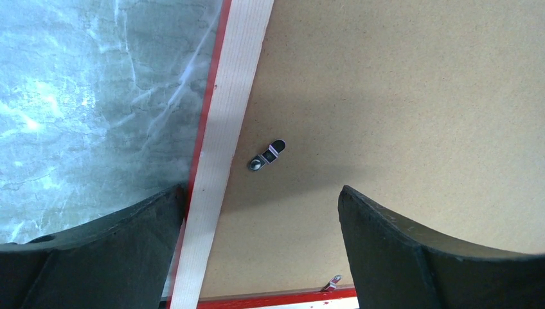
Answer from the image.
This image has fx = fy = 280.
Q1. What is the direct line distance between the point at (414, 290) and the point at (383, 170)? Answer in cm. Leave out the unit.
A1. 12.8

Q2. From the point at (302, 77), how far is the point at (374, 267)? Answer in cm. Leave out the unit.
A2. 9.3

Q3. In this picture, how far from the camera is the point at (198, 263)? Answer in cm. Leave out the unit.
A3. 17.4

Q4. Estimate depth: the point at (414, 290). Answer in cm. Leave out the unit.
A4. 6.9

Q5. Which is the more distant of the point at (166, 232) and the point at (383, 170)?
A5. point at (383, 170)

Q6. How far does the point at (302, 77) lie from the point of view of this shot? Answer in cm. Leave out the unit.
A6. 14.1

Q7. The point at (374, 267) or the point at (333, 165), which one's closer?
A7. point at (374, 267)

